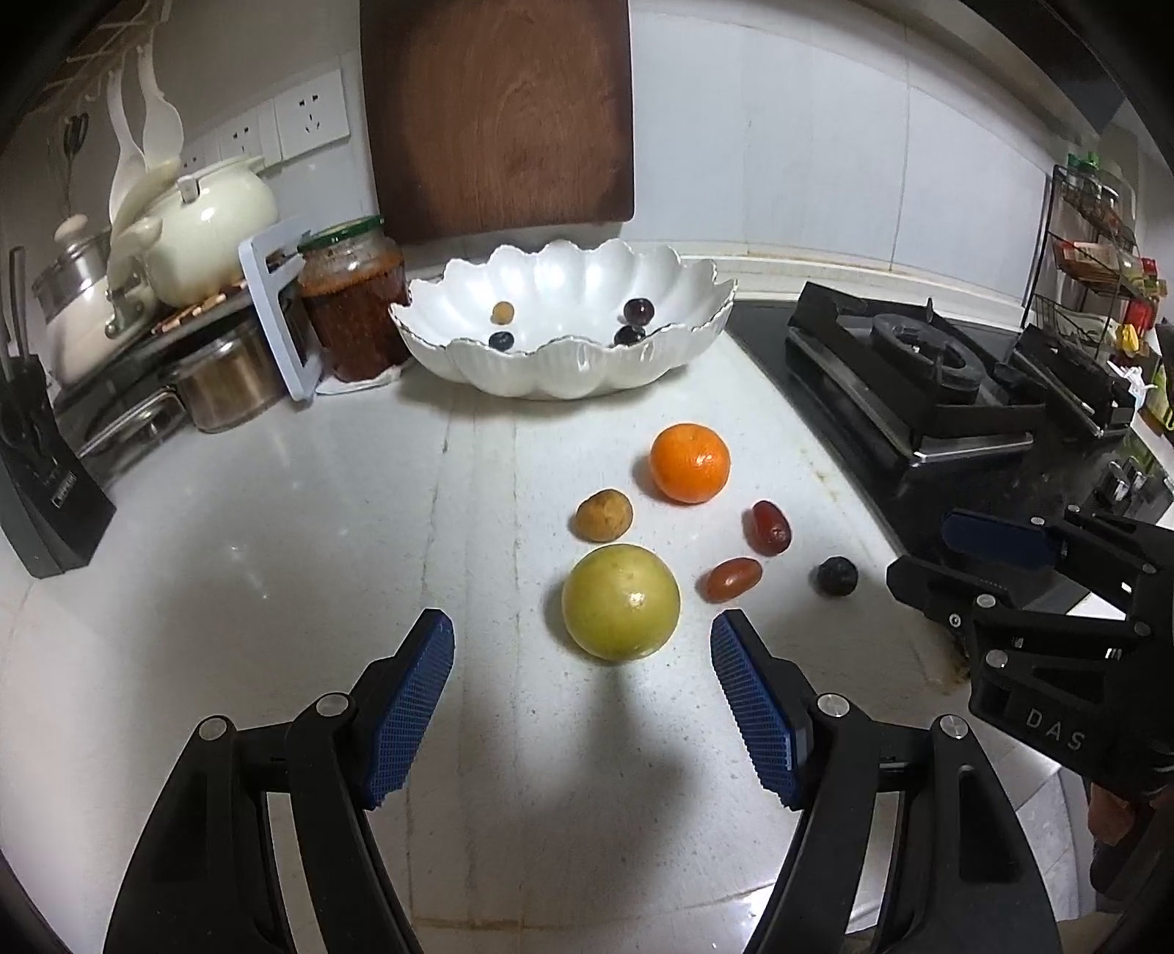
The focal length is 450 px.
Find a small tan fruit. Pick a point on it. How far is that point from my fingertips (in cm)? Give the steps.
Where the fingertips would meet: at (580, 615), depth ≈ 13.1 cm
Small tan fruit: at (604, 516), depth ≈ 22.1 cm
Ahead = object depth - fingertip depth = 22.1 - 13.1 = 9.0 cm
Right of the fingertips ≈ 1.1 cm
Down from the fingertips ≈ -2.6 cm
Distance = √(ahead² + right² + down²) = √(9.0² + 1.1² + (-2.6)²) = 9.4 cm
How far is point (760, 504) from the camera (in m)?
0.228
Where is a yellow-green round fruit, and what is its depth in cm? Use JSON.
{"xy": [621, 604], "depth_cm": 16.2}
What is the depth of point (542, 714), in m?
0.170
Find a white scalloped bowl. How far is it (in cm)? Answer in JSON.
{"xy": [573, 368], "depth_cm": 26.5}
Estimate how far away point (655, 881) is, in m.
0.117
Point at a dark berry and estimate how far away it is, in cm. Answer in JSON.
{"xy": [837, 577], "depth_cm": 19.3}
